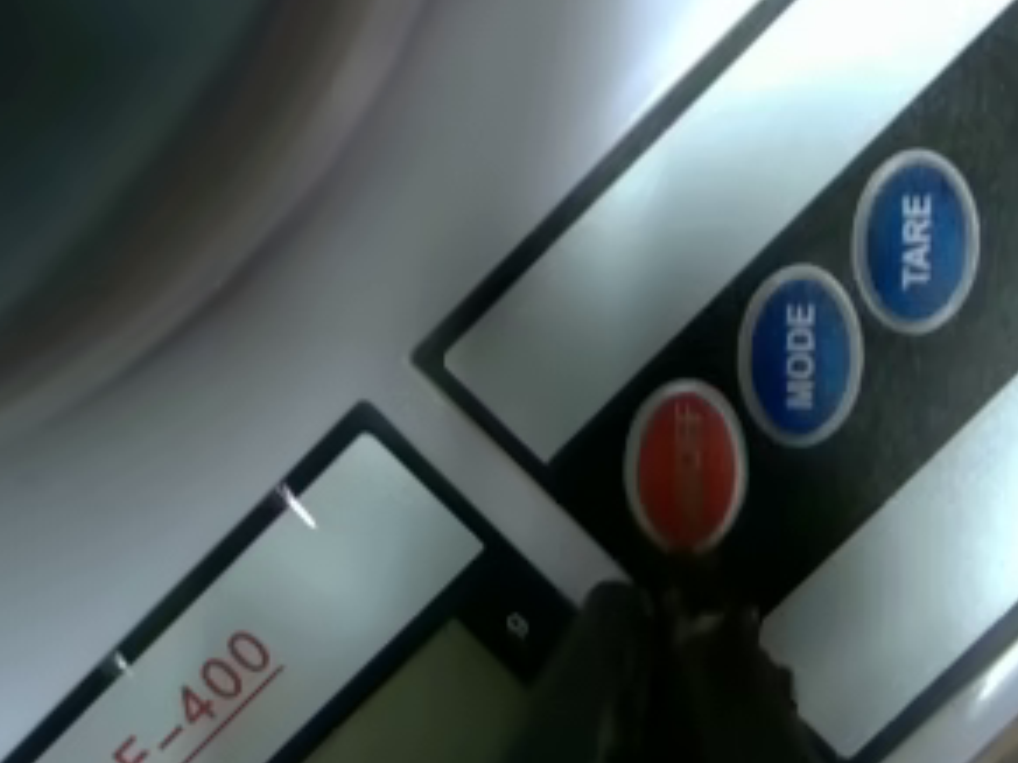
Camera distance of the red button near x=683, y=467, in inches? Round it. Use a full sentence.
The red button near x=683, y=467 lies at roughly 4 in from the camera.

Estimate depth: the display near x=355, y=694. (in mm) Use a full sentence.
Along the camera's viewing axis, the display near x=355, y=694 is 104 mm out.

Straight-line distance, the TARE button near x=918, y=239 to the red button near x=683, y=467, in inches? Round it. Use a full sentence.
From the TARE button near x=918, y=239 to the red button near x=683, y=467 it is 1 in.

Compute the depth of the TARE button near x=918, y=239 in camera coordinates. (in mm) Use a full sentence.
From the viewpoint of this photo, the TARE button near x=918, y=239 is 101 mm away.

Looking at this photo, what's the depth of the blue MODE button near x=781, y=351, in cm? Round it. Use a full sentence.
Measured from the camera, the blue MODE button near x=781, y=351 is 10 cm away.

